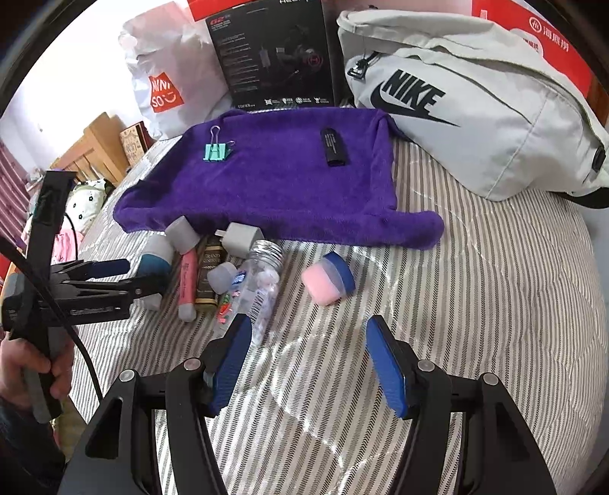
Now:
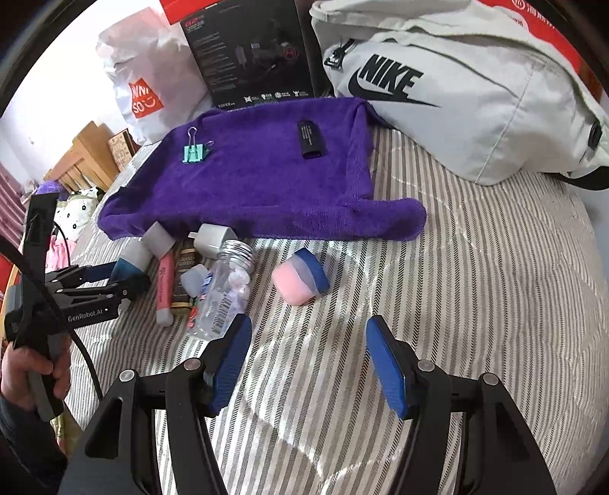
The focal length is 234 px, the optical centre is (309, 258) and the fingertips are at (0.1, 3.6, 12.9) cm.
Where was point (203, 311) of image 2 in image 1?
[236, 307]
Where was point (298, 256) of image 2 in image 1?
[327, 259]
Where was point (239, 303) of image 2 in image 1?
[269, 301]
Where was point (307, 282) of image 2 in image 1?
[336, 284]
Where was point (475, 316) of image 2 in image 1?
[483, 322]
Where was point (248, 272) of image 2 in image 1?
[278, 271]
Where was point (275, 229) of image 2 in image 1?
[303, 232]
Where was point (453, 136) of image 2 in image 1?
[470, 154]
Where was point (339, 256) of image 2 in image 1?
[363, 261]
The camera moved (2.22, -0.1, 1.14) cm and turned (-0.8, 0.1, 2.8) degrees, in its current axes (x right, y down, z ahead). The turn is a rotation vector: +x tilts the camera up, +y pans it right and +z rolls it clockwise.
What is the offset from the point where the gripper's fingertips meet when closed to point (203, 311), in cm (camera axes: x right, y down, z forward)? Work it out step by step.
Same point in image 1: (236, 307)
Lens distortion: too large to triangulate
Depth by eye ≈ 14.2 cm
Right of the camera ≈ -7.1 cm
Down from the camera ≈ 3.5 cm
Offset = (right, down, depth) − fingertips = (-7.1, 3.5, 14.2) − (0.1, 3.6, 12.9) = (-7.2, -0.1, 1.3) cm
If I closed now, would that point be between the fingertips? no
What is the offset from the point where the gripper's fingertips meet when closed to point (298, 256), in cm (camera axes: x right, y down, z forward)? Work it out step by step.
Same point in image 1: (327, 259)
Lens distortion: small
With the camera's turn undone = (327, 259) rotated by (0.8, -0.1, -2.8) degrees = (327, 255)
Parallax in x = 327 − 298 = 29 px
Pixels from centre = 327 − 309 = 18 px
Depth = (focal length × move right − pixels from centre × move ahead) ÷ parallax = (234 × 2.22 − 18 × 1.14) ÷ 29 = (519.48 − 20.52) ÷ 29 = 498.96 ÷ 29 = 17.2 cm
Right of the camera = (x − centre x) × depth ÷ focal length = (298 − 309) × 17.2 ÷ 234 = -0.8 cm
Down from the camera = (y − centre y) × depth ÷ focal length = (256 − 258) × 17.2 ÷ 234 = -0.1 cm
Offset = (right, down, depth) − fingertips = (-0.8, -0.1, 17.2) − (0.1, 3.6, 12.9) = (-0.9, -3.7, 4.3) cm
If I closed now, would that point be between the fingertips? no
